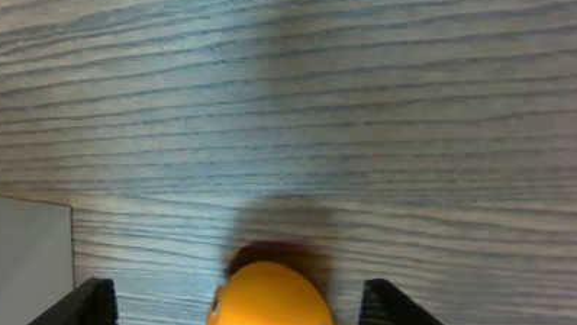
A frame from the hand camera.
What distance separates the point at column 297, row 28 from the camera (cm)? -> 22.5 cm
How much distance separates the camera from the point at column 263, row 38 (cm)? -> 22.7 cm
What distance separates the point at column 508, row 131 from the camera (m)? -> 0.246 m
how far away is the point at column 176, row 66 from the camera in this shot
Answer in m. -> 0.232 m
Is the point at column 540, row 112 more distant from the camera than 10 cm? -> Yep
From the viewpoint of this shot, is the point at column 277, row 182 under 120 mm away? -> Nope
